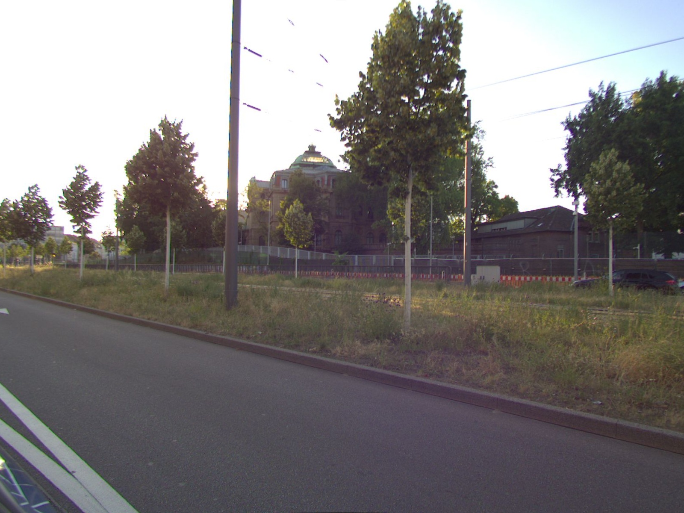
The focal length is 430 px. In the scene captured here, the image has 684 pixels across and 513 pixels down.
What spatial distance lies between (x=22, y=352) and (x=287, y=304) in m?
5.45

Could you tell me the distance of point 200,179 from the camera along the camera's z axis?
1435cm

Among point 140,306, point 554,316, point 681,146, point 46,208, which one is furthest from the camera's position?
point 681,146

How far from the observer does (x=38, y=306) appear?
14.5 meters

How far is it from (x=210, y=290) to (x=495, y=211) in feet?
222

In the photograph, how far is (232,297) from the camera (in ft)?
38.1

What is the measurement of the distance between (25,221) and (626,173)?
111ft

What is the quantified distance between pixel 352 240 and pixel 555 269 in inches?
1445

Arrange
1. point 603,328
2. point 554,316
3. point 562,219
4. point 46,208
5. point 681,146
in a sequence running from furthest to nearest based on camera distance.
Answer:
point 562,219 → point 681,146 → point 46,208 → point 554,316 → point 603,328

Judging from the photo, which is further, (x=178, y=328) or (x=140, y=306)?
(x=140, y=306)

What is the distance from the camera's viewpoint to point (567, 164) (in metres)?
42.1

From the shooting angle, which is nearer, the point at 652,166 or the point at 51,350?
the point at 51,350

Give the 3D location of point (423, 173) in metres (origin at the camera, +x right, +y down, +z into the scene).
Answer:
(1.52, -1.49, 7.89)

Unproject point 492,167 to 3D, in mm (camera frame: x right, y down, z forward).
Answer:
(27122, -15551, 76695)

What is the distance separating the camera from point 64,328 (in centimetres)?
962

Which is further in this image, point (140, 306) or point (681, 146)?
point (681, 146)

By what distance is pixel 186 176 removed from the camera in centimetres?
1395

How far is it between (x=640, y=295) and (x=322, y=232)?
56.8 m

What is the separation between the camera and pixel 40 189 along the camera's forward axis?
28422 millimetres

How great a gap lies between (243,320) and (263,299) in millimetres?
2568

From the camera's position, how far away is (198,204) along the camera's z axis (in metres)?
14.7

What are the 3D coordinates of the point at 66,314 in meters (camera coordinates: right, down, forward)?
(-7.91, 1.61, 12.28)

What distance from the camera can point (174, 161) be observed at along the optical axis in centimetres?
1430
